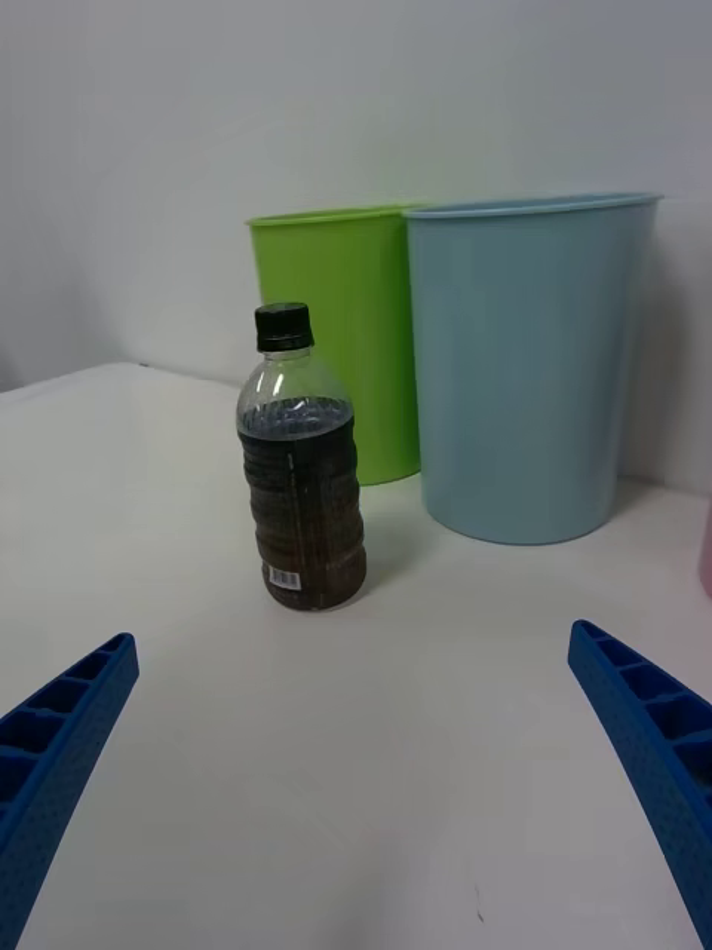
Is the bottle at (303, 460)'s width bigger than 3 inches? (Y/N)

N

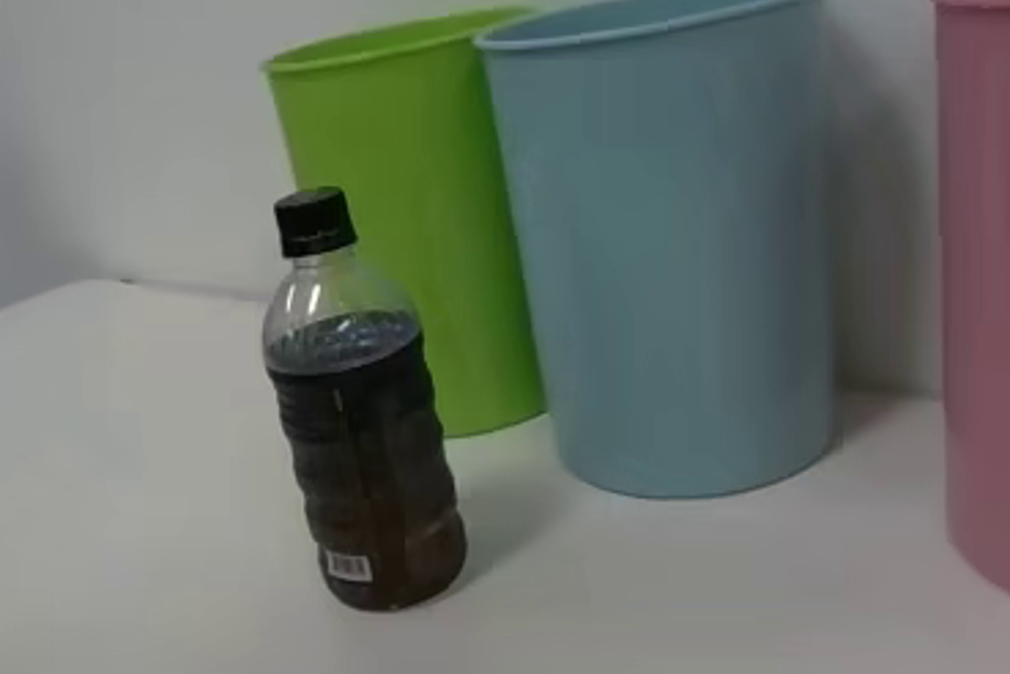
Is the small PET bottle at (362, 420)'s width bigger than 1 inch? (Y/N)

Y

